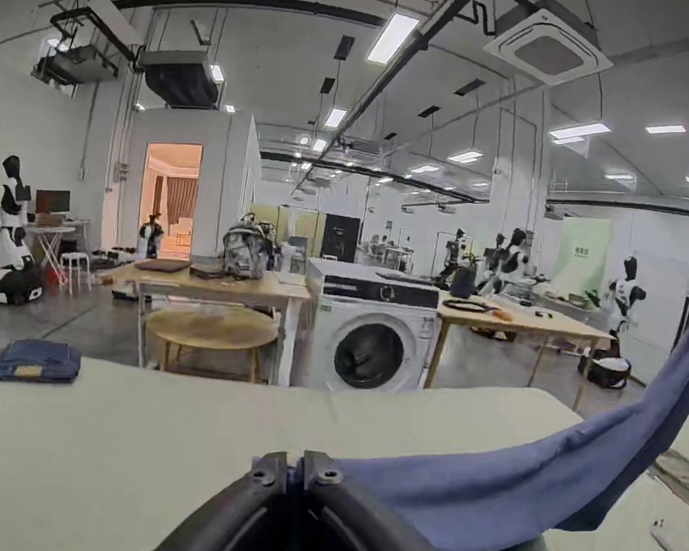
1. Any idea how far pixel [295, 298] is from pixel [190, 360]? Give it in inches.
44.4 in
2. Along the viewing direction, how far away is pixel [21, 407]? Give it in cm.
42.8 cm
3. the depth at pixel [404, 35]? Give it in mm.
3136 mm
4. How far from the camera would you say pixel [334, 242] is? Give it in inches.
326.7 in
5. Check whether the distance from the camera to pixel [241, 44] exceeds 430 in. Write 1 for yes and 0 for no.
0
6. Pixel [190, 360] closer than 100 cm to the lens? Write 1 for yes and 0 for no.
0
